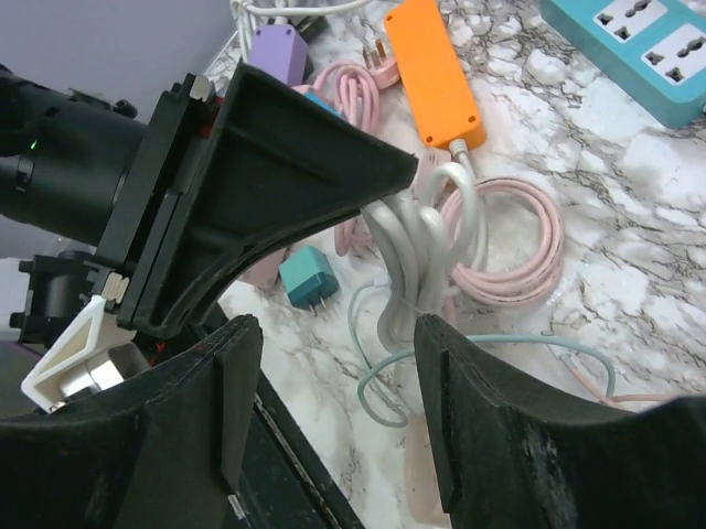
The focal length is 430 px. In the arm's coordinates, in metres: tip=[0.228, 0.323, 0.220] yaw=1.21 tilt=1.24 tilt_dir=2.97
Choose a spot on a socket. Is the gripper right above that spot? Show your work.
Socket: pixel (623, 19)
Where the gripper would land: (477, 369)
Error right in the image ≈ 0.135 m
Error up in the image ≈ 0.232 m
Image right, in the arm's axes = (cos(yaw), sin(yaw)) = (cos(1.21), sin(1.21)) = (0.353, 0.936)
Image up, in the arm's axes = (-sin(yaw), cos(yaw)) = (-0.936, 0.353)
Move = error right * image right + error up * image up = 0.135 * (0.353, 0.936) + 0.232 * (-0.936, 0.353) = (-0.169, 0.208) m
Goal = tip + move = (0.228, 0.323) + (-0.169, 0.208) = (0.059, 0.531) m
Length of the move = sqrt((-0.169)^2 + 0.208^2) = 0.268 m
Lined up (within 0.02 m)? 0.268 >= 0.02, so no
